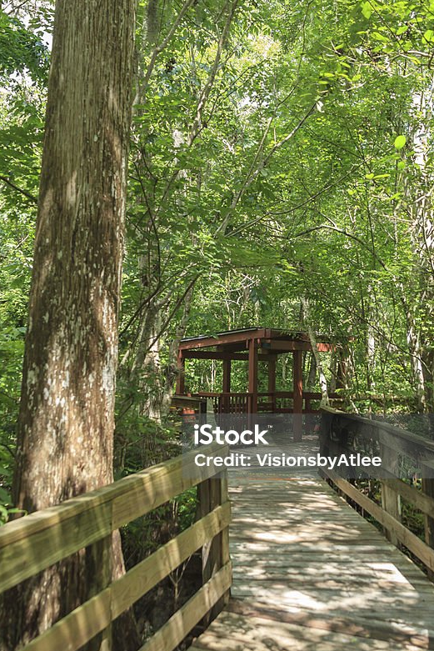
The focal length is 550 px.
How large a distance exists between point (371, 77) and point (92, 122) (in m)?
5.80

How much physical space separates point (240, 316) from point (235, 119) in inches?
411

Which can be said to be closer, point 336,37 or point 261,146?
point 261,146

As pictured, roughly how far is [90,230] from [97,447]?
100 cm

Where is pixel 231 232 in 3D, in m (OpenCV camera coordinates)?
(0.17, -1.08, 6.31)

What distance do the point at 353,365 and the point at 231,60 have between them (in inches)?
439

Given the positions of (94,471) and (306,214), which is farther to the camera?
(306,214)

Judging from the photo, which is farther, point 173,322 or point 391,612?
point 173,322

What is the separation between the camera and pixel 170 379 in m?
7.21

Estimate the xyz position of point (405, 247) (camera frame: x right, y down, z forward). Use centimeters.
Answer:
(256, -105, 732)

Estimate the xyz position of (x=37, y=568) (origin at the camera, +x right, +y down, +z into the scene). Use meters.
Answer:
(-0.51, 0.70, 1.63)

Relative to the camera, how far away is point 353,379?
30.9ft

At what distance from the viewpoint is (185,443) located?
7.06 meters

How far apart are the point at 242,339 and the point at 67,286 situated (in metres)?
10.4

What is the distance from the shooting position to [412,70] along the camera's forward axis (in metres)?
7.67

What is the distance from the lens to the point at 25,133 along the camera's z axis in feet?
14.0

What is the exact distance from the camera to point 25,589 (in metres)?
2.29

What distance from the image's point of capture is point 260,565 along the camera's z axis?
4.25 metres

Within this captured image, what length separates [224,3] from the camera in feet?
20.5

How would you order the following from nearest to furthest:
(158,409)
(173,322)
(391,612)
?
1. (391,612)
2. (158,409)
3. (173,322)

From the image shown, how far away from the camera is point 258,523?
18.4ft

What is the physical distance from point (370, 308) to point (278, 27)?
441 cm

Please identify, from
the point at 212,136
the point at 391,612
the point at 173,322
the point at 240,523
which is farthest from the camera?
the point at 173,322
